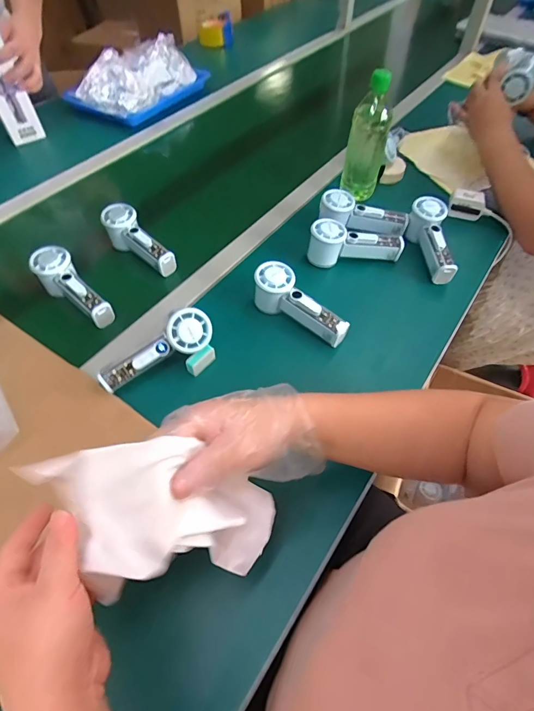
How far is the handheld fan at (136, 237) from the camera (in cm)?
64.7
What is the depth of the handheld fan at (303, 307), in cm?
55.7
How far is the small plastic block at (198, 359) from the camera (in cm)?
50.8
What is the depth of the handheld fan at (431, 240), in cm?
63.9
